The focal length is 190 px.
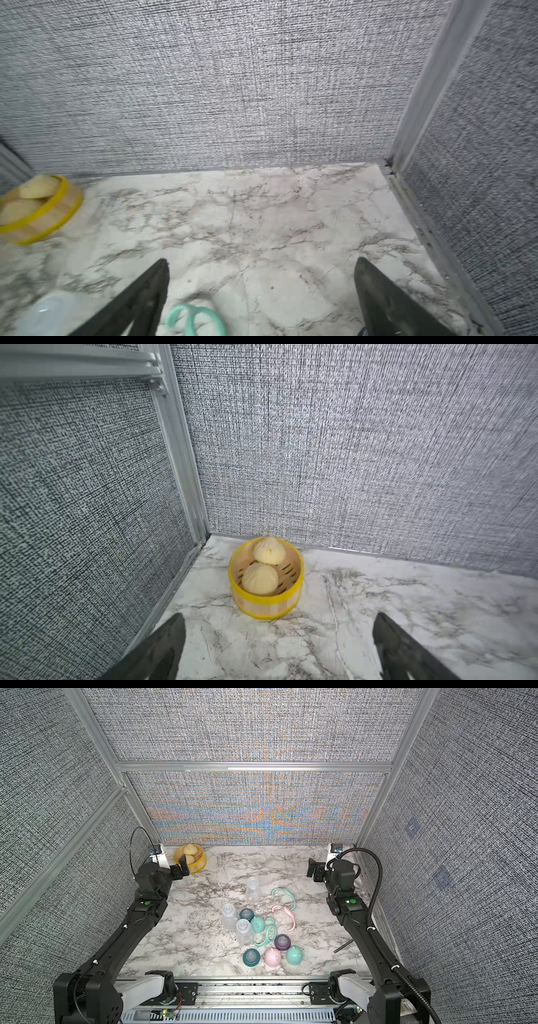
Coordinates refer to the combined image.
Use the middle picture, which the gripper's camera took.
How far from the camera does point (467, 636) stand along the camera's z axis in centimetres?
35.0

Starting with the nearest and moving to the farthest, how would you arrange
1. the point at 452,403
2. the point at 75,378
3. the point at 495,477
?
the point at 75,378
the point at 452,403
the point at 495,477

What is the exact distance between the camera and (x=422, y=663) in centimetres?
6.2

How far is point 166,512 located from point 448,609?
641 mm

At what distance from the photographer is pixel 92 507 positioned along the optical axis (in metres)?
0.297

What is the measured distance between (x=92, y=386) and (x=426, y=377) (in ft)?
1.781

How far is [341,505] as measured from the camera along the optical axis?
0.488 meters

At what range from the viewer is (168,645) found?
0.078m

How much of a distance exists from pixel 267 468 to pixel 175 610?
1.157ft

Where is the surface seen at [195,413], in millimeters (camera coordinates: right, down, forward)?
(-185, -221, 433)

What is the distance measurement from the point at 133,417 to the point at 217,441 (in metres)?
0.167

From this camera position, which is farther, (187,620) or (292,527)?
(292,527)

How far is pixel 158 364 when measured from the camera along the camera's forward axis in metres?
0.342

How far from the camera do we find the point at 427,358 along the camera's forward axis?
318 mm

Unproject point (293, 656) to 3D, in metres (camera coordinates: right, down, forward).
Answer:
(0.030, 0.224, 0.318)

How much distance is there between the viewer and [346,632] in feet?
1.150

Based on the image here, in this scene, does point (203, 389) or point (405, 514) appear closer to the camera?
point (203, 389)

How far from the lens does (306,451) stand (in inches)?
17.09

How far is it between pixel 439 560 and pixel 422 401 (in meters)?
0.388

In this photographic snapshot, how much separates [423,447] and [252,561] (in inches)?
16.99

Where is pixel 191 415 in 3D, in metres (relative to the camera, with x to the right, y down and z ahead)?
(-0.195, -0.218, 0.437)

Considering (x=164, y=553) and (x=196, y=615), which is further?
(x=164, y=553)

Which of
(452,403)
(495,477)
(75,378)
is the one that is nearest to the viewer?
(75,378)
